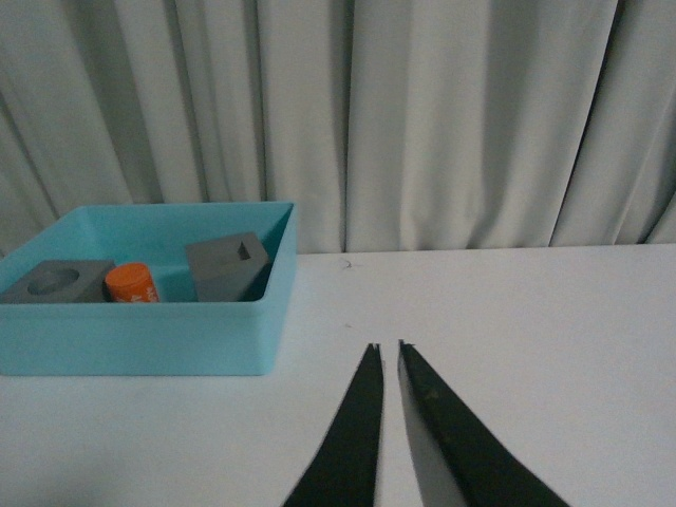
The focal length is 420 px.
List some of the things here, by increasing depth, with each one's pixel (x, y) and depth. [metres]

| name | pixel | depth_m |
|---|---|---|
| orange cylindrical container | [131, 282] | 0.463 |
| gray block | [51, 281] | 0.475 |
| gray block | [229, 268] | 0.479 |

